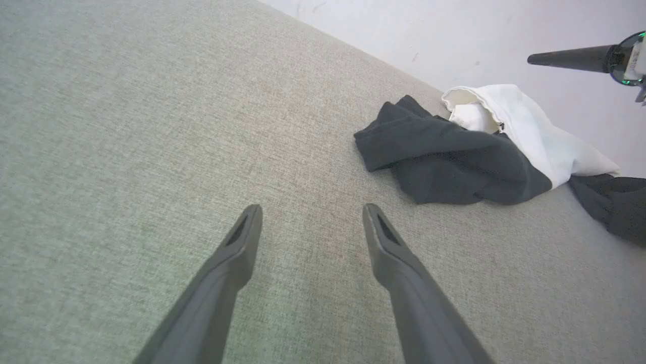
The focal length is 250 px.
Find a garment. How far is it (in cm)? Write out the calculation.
Position in the image: (456, 166)
Endpoints: (436, 202), (465, 129)
Apparent span = sqrt((465 - 436)^2 + (202 - 129)^2) = 79 px
True span: about 5.4 cm
Distance = focal length * true span / apparent span = 250 * 5.4 / 79 = 17.1 cm
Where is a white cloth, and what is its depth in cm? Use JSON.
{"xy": [568, 158], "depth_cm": 26.6}
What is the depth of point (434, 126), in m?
0.16
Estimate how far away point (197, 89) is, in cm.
16.7
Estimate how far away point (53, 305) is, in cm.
8.9
